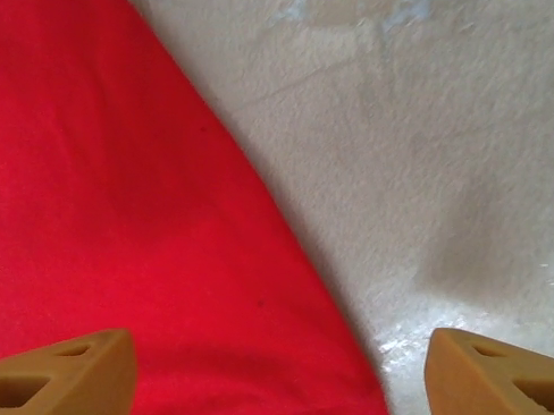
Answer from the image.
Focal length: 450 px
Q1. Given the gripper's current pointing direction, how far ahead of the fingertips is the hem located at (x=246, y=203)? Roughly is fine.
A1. Ignoring sideways offset, the hem located at (x=246, y=203) is ahead of the fingertips along the approach axis by 0.03 m.

